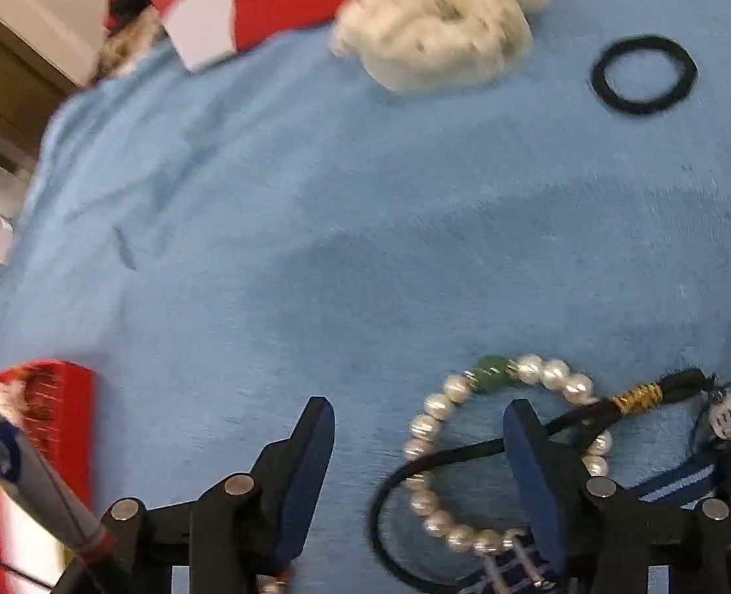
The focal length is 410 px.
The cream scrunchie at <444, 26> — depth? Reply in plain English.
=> Approximately 0.168 m.
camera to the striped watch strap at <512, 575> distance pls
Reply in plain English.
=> It's 0.082 m away.
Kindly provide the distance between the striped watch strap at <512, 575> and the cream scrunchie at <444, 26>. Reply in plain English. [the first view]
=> Roughly 0.228 m in a straight line.
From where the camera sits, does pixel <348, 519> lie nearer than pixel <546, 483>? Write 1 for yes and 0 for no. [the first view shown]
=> 0
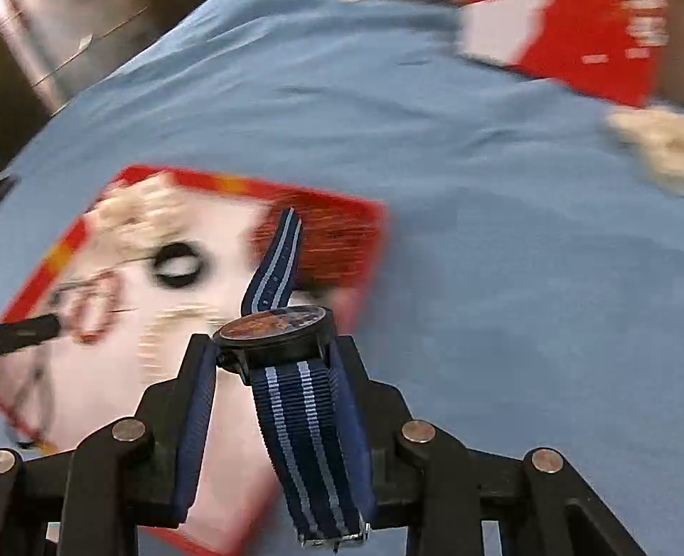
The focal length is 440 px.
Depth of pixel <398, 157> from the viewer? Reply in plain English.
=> Close to 0.379 m.
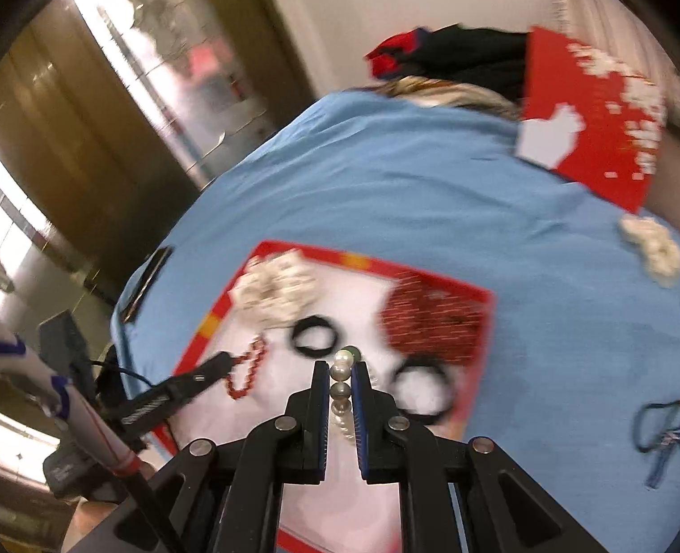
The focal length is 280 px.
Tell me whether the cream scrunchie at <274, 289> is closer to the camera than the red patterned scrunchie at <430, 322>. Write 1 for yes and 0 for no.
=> 0
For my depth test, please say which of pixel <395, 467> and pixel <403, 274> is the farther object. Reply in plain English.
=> Pixel <403, 274> is deeper.
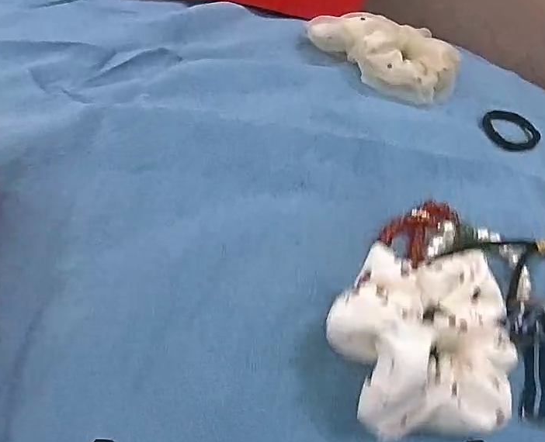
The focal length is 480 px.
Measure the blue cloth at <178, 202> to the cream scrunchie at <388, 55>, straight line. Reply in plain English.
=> Around 0.214 m, point to point.
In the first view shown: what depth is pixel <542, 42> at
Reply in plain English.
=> It's about 0.166 m away.
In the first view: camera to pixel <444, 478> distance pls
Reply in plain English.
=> 0.121 m or so.
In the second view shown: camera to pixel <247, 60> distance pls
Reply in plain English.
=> Depth: 0.527 m.
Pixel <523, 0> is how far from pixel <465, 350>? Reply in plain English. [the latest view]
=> roughly 0.482 m
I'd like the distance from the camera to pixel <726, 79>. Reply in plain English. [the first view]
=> Looks like 0.111 m.
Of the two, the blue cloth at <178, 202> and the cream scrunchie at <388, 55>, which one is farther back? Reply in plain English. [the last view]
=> The cream scrunchie sits farther back.
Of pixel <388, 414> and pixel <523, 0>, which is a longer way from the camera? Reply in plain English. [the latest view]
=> Pixel <523, 0> sits farther back.
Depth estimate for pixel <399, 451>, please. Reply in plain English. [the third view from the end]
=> That's 0.079 m.
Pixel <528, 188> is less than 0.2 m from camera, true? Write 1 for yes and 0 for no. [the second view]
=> 0
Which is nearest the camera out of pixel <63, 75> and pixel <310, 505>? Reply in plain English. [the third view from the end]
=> Pixel <310, 505> is nearer.
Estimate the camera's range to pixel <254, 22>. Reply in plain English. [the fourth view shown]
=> It's about 0.407 m away.
